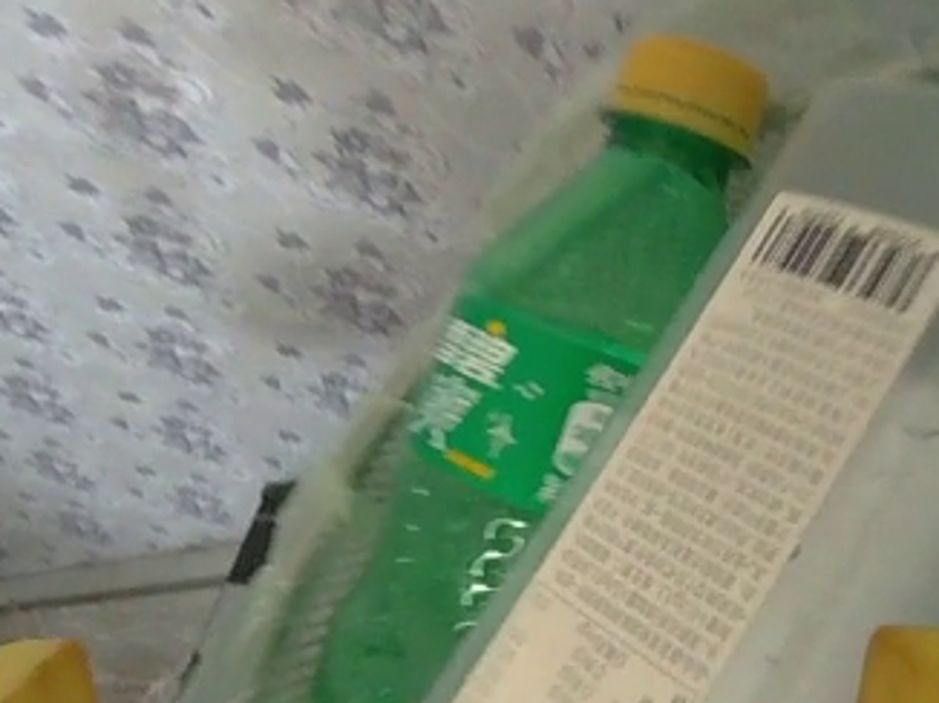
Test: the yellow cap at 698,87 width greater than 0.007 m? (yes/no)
yes
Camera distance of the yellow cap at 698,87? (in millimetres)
218 mm
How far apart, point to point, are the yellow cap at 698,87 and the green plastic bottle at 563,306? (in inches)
2.0 in
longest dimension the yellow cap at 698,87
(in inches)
1.2 in
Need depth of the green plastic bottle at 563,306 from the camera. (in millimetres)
207 mm
